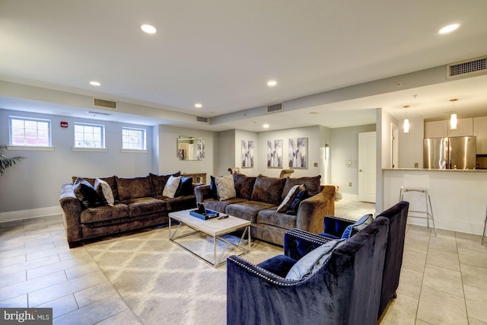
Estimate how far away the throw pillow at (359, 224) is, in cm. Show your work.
Opposite edges: (341, 237), (373, 215)
Physical size ≈ 28.7 cm
Size in pixels = √((373 − 341)² + (237 − 215)²) = 39 px
Focal length ≈ 210 px
Distance from the camera = focal length × physical size / size in pixels = 210 × 28.7 / 39 = 154.5 cm
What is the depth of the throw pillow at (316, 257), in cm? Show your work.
Opposite edges: (289, 280), (342, 238)
Physical size ≈ 37.0 cm
Size in pixels = √((342 − 289)² + (280 − 238)²) = 68 px
Distance from the camera = focal length × physical size / size in pixels = 210 × 37.0 / 68 = 114.3 cm
